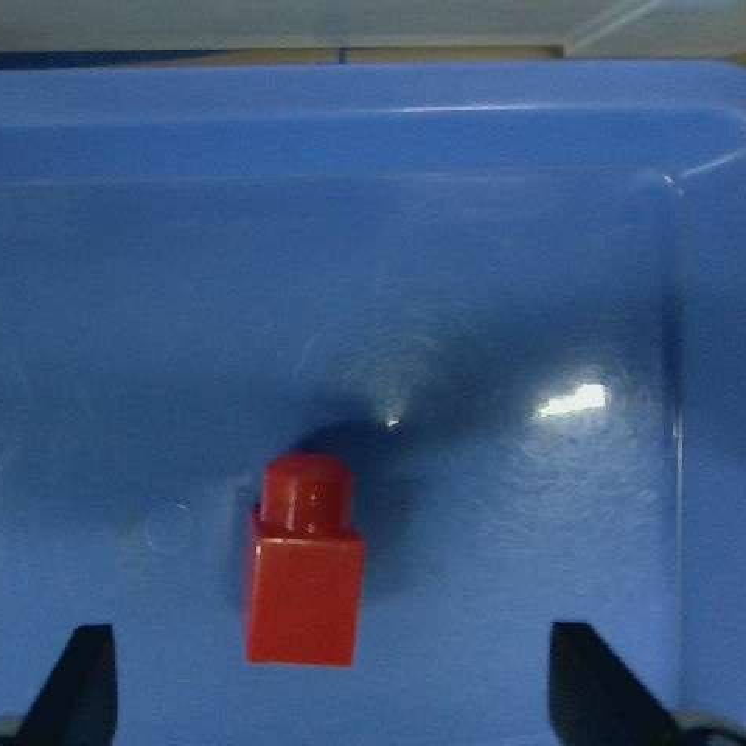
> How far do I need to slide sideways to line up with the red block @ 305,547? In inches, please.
left by 0.2
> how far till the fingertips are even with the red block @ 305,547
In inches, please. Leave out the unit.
1.9
